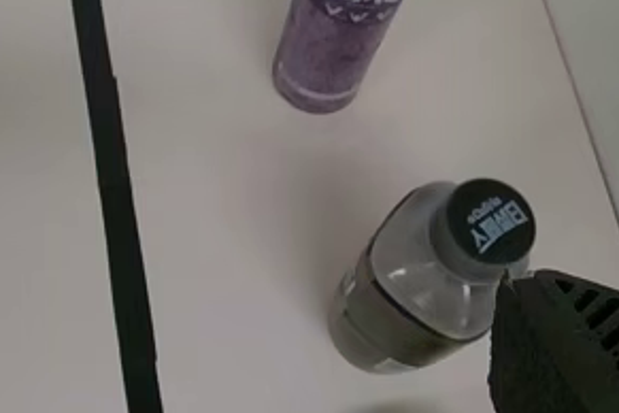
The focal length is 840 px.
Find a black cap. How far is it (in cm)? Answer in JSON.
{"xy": [490, 222], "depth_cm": 33.3}
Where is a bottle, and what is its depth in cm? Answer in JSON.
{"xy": [415, 299], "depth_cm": 36.0}
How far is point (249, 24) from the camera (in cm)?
54.2
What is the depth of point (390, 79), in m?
0.544
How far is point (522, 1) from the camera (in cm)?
58.2
